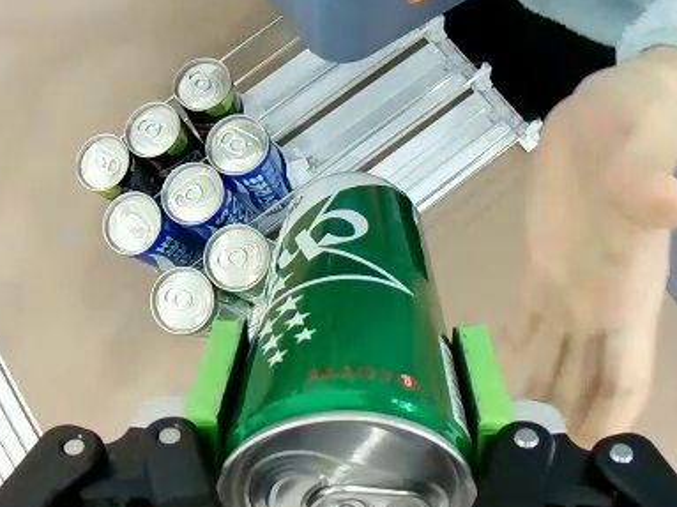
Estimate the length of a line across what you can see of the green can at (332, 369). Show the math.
True size ~ 4.1 cm
Opposite edges: (244, 369), (453, 369)
Size in pixels = 453 - 244 = 209 px
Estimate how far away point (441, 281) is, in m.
0.598
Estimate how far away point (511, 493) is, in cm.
8.8
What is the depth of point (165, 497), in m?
0.087
